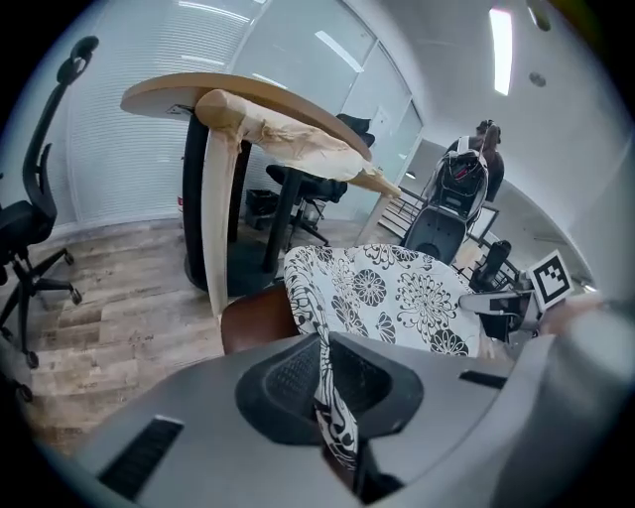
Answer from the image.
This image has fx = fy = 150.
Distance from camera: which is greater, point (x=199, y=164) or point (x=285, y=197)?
point (x=285, y=197)
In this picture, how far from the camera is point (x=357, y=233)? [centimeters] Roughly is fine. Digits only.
209
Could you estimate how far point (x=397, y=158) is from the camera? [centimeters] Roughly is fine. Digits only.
218
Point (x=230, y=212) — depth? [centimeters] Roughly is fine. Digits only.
86
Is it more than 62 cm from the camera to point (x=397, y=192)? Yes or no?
no
